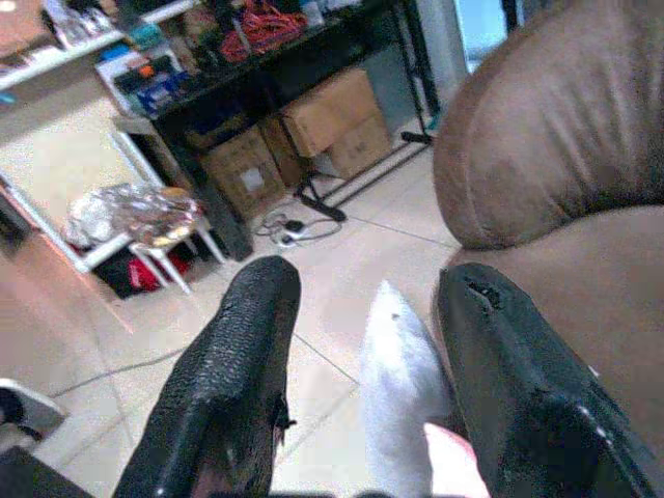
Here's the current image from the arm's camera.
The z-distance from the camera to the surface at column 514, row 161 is 0.691 m.
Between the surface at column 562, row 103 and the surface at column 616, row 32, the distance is 0.123 m.
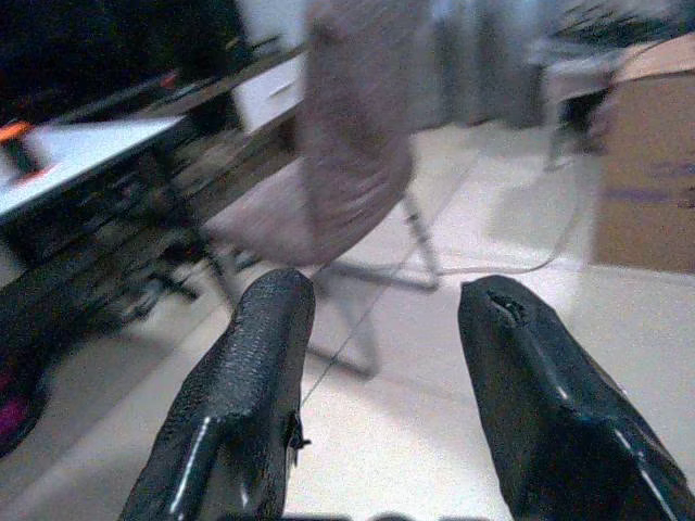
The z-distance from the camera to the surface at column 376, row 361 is 1.164 m.
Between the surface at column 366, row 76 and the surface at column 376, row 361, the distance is 0.715 m.
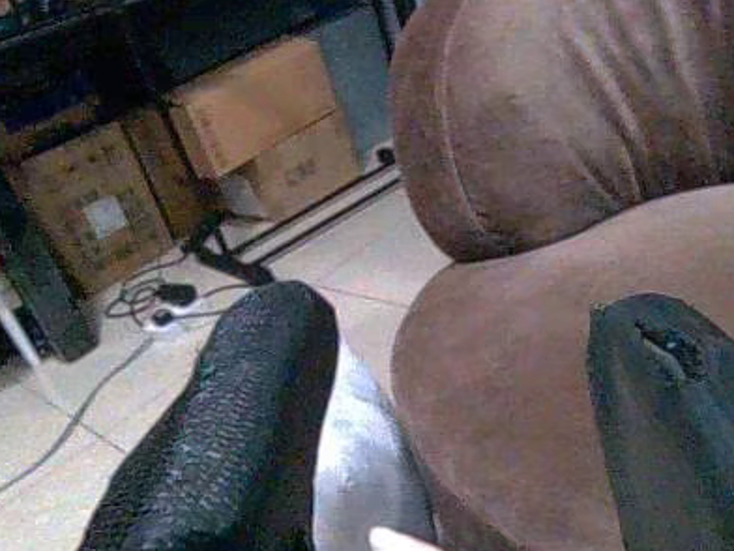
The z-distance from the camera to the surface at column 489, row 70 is 0.741 m.
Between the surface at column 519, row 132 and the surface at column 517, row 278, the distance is 0.151 m.
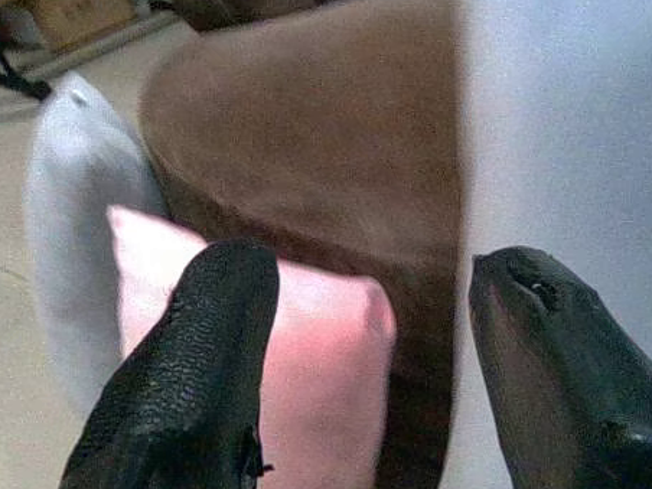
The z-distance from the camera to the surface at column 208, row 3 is 0.723 m.
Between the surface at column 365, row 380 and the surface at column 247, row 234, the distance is 0.173 m.
